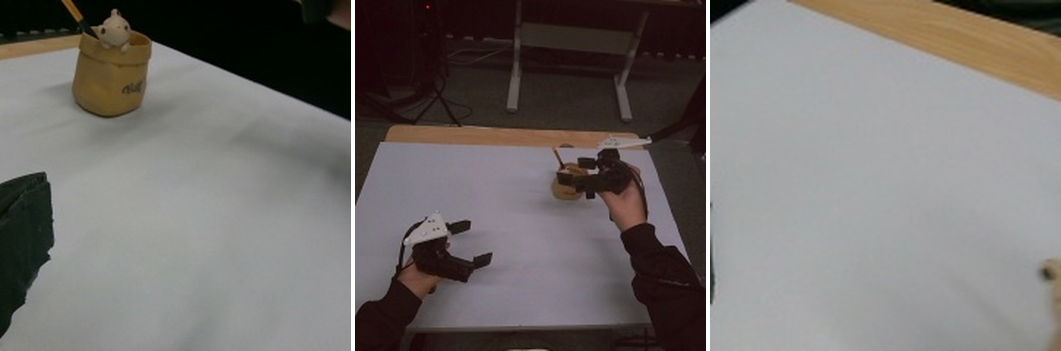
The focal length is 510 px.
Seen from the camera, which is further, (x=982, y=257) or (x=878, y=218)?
(x=878, y=218)

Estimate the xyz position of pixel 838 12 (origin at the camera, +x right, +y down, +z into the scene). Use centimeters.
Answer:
(-5.3, -18.0, 57.6)

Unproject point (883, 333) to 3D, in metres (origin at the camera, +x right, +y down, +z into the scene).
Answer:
(-0.001, 0.087, 0.278)

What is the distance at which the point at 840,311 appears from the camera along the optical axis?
0.29 metres

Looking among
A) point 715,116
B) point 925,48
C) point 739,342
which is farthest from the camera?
point 925,48

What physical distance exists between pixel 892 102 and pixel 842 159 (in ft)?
0.23

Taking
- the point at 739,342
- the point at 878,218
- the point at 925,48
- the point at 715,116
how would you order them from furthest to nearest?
the point at 925,48 → the point at 715,116 → the point at 878,218 → the point at 739,342

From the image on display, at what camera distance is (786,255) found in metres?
0.33

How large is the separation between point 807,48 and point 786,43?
0.03 metres

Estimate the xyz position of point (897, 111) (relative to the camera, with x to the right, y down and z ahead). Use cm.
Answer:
(0.9, -5.0, 40.7)

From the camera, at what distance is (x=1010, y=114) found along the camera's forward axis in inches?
15.02

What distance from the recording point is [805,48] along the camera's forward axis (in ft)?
1.64

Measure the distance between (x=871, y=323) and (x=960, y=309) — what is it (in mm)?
50

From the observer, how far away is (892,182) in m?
0.36

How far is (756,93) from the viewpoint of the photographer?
464mm

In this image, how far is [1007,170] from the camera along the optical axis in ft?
1.13

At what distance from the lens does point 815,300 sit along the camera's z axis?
0.30m

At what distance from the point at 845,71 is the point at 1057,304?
1.084 feet

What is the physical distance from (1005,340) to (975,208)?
0.296 feet

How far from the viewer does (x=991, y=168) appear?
0.35 m

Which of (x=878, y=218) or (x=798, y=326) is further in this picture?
(x=878, y=218)

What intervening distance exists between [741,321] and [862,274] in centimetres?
7.7

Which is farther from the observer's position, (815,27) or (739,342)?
(815,27)
